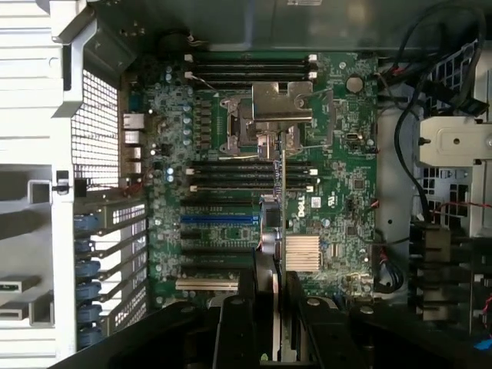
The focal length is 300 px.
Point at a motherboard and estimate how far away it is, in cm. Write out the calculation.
Position in the image: (211, 181)
Edges: (144, 181), (375, 170)
Size in the image = √((375 − 144)² + (181 − 170)²) = 231 px
True size ≈ 28.6 cm
Depth = focal length × true size / size in the image = 300 × 28.6 / 231 = 37.1 cm
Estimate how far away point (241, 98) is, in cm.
37.0
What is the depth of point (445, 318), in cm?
30.6
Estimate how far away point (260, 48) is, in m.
0.363
